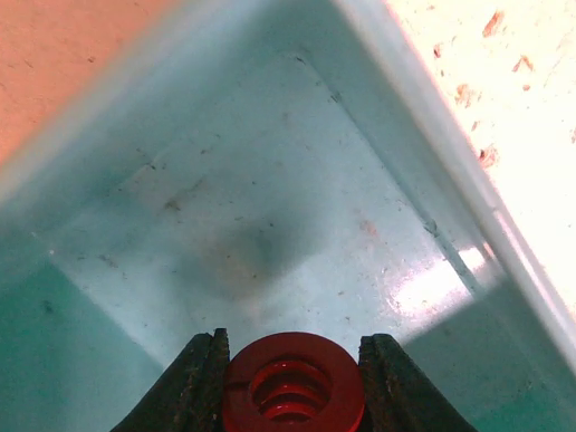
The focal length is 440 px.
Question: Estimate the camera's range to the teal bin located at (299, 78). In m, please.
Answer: Depth: 0.102 meters.

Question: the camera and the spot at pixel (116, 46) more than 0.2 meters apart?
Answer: No.

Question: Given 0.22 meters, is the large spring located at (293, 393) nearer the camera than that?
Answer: Yes.

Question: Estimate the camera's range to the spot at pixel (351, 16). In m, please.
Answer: The spot at pixel (351, 16) sits about 0.099 meters away.

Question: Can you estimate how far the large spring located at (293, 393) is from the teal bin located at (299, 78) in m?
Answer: It's about 0.070 meters.

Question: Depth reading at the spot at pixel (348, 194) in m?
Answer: 0.113 meters, roughly.

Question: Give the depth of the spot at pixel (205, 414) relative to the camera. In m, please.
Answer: It's about 0.070 meters away.

